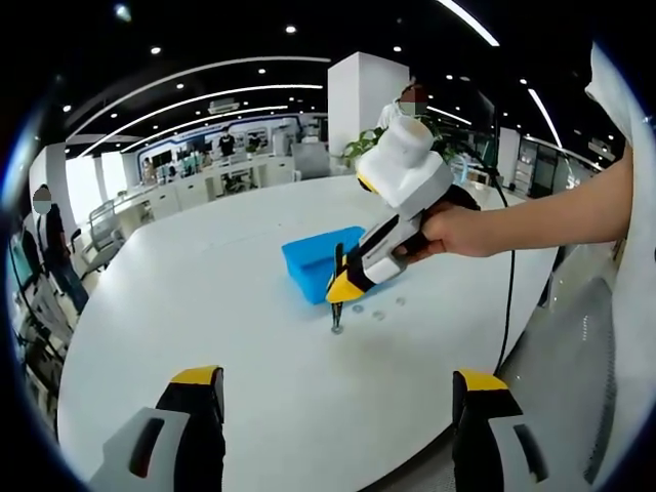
| camera depth of the dark tweezers at 336,310 | 10.6 inches |
| 3D dist the dark tweezers at 336,310 to the spot at 281,175 | 99.0 inches |
| straight-line distance the blue container at 315,262 to the spot at 161,320 | 12.7 inches |
